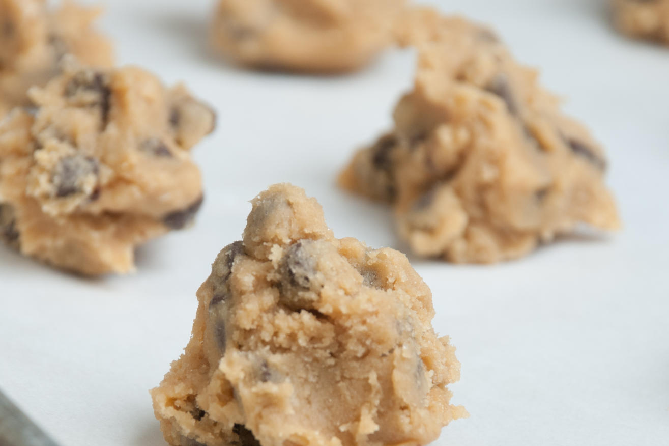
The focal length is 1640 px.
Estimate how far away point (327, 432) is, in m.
0.234
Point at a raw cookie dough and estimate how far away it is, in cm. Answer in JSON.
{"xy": [309, 348], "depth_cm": 23.7}
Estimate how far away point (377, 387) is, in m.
0.234
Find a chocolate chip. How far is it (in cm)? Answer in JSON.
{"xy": [298, 277], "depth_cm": 23.5}
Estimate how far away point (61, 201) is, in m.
0.294
